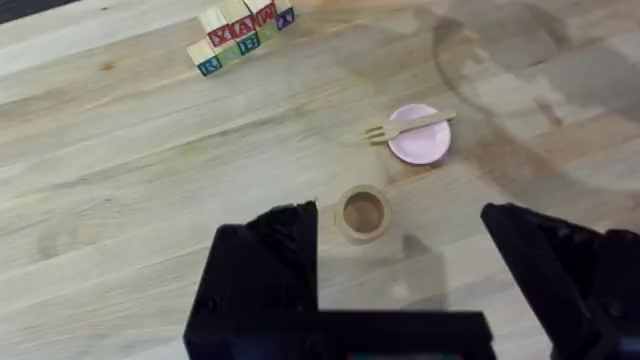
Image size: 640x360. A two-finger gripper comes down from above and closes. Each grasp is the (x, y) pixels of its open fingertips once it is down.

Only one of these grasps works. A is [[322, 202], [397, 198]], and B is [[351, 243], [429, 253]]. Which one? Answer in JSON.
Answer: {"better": "A", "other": "finger_hits_object"}

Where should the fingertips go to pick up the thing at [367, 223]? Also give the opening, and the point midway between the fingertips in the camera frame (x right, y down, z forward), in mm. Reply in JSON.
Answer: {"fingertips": [[330, 200], [393, 233]], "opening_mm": 79, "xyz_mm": [50, 38, 412]}

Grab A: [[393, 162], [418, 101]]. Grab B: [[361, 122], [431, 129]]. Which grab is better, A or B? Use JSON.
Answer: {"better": "A", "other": "finger_hits_object"}

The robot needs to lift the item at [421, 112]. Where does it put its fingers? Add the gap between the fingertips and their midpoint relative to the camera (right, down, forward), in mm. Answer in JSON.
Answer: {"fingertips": [[383, 119], [448, 153]], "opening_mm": 90, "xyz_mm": [124, -60, 460]}

